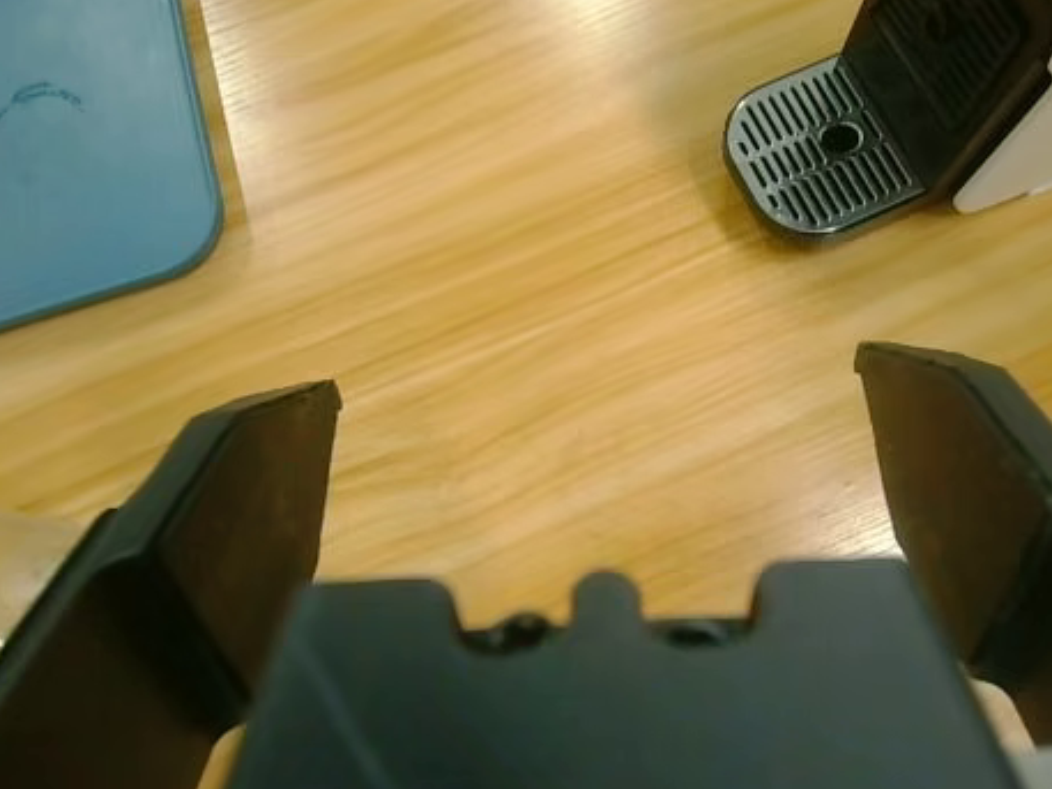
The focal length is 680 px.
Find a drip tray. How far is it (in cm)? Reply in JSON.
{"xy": [816, 159], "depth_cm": 32.5}
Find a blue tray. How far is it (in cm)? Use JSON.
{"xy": [49, 159], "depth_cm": 35.5}
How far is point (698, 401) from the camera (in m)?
0.325
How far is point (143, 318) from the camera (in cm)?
33.8
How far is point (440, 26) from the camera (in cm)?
37.3
